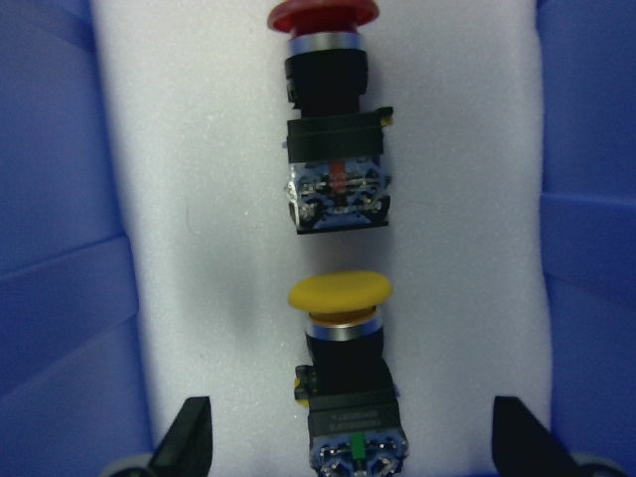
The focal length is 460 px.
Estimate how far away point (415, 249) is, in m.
0.19
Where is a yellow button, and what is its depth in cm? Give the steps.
Location: (341, 292)
Opposite edges: (288, 298), (391, 286)
Apparent size = sqrt((391 - 288)^2 + (298 - 286)^2) = 104 px
Actual size ≈ 4.0 cm
Distance from the camera = focal length * actual size / apparent size = 460 * 4.0 / 104 = 17.7 cm
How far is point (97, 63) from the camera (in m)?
0.18
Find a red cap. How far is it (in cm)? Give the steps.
Location: (296, 17)
Opposite edges: (268, 18), (375, 18)
Apparent size = 375 - 268 = 107 px
Actual size ≈ 3.7 cm
Distance from the camera = focal length * actual size / apparent size = 460 * 3.7 / 107 = 15.9 cm
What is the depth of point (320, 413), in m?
0.17
